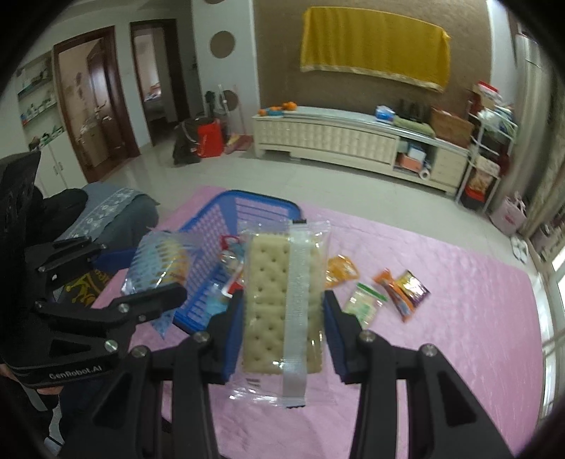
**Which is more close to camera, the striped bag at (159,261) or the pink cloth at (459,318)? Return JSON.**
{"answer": "striped bag"}

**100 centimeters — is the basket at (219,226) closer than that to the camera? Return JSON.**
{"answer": true}

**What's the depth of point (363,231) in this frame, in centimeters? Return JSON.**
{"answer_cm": 47.5}

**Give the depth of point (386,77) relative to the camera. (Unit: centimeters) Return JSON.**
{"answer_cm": 110.2}

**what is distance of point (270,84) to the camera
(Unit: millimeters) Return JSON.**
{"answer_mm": 1531}

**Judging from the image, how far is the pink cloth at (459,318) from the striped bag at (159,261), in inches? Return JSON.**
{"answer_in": 18.9}

